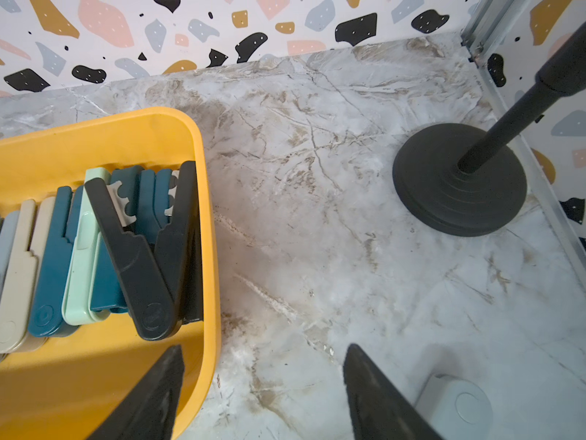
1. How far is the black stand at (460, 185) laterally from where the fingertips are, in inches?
Approximately 7.2in to the right.
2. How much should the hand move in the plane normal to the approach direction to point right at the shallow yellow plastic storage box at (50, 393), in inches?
Move 7.5in to the left and 5.5in down.
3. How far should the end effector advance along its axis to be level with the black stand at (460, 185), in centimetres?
Around 15.8cm to go.
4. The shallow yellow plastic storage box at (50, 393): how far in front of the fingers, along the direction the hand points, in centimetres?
6.7cm from the fingertips.
